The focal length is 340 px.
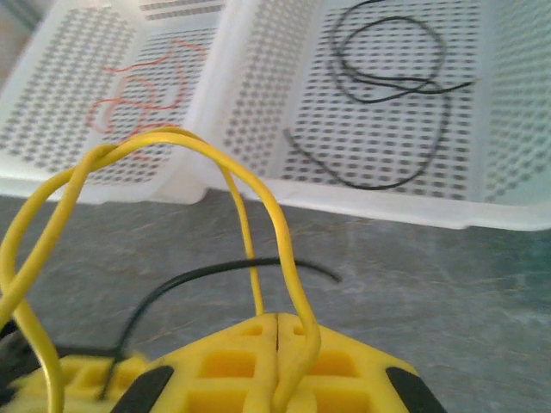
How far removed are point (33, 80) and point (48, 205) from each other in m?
0.152

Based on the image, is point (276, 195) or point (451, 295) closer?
point (276, 195)

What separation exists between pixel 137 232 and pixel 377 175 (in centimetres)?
26.6

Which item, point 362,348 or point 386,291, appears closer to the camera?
point 362,348

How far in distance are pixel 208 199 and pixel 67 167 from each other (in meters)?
0.195

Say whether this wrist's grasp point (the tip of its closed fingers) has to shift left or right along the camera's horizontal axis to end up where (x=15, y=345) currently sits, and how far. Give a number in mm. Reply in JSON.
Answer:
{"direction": "left", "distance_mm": 125}

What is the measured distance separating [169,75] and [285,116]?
19.5 centimetres

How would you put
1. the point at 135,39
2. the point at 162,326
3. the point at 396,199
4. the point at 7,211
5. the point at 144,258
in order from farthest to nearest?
1. the point at 135,39
2. the point at 7,211
3. the point at 144,258
4. the point at 162,326
5. the point at 396,199

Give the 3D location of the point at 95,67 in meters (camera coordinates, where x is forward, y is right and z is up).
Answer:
(0.447, -0.245, 0.183)

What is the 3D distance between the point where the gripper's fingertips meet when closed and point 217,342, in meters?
0.025

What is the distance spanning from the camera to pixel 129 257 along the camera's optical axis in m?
0.368

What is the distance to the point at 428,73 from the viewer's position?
1.136ft

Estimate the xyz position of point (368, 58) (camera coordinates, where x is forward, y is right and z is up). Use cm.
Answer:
(37.4, 10.0, 16.2)

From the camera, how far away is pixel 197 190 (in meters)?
0.339

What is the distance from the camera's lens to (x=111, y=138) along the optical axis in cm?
43.7

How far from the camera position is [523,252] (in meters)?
0.267

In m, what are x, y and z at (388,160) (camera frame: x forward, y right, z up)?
(0.324, 0.106, 0.042)

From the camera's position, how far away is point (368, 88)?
1.179 ft

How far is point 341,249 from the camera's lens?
308 mm

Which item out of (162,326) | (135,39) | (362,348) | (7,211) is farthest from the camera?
(135,39)

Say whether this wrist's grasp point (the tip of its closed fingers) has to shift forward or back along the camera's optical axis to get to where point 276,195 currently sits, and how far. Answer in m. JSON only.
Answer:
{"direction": "forward", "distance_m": 0.133}

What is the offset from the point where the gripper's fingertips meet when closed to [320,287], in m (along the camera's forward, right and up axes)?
(0.207, 0.037, -0.040)

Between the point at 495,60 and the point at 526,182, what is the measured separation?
0.158m

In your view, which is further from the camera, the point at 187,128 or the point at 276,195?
the point at 187,128

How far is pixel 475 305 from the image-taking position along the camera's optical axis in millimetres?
263

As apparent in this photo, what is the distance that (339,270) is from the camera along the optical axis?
11.88 inches

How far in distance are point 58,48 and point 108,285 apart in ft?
0.969
